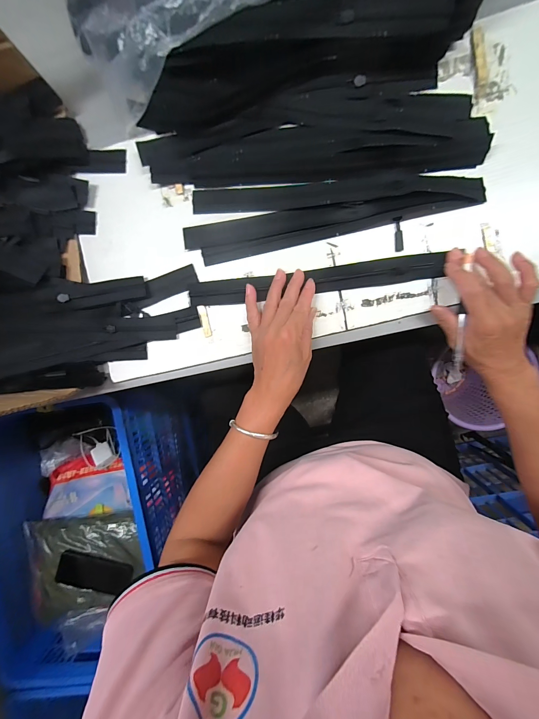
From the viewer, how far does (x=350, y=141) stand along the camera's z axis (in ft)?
1.159

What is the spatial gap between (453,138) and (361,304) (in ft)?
0.703

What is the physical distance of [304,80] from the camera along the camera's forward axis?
1.128 feet

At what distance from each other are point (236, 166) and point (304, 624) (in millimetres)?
471

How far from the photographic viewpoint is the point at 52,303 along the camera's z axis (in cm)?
38.2

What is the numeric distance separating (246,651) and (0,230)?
526mm

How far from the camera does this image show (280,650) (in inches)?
7.42

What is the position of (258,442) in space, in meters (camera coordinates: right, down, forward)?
(-0.014, 0.103, 0.364)

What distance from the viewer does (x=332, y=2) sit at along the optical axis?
0.969 feet

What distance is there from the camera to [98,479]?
77.2 centimetres

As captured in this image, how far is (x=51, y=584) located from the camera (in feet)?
2.306

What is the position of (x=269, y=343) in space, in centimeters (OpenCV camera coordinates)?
(0.0, -1.9, 34.6)

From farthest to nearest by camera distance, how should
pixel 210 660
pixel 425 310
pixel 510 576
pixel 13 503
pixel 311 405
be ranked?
1. pixel 311 405
2. pixel 13 503
3. pixel 425 310
4. pixel 510 576
5. pixel 210 660

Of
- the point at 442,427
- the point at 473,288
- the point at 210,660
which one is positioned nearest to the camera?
the point at 210,660

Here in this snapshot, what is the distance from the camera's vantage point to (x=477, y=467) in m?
0.829

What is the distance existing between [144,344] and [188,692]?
34.8 cm

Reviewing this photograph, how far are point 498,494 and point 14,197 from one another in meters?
1.069

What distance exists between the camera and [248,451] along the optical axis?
35.8 centimetres

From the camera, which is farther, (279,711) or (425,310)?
(425,310)

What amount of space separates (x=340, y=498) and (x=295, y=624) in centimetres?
12.8

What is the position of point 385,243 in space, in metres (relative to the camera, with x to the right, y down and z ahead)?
(0.146, -0.146, 0.371)

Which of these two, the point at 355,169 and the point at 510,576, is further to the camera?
the point at 355,169

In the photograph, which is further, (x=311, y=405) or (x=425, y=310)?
(x=311, y=405)
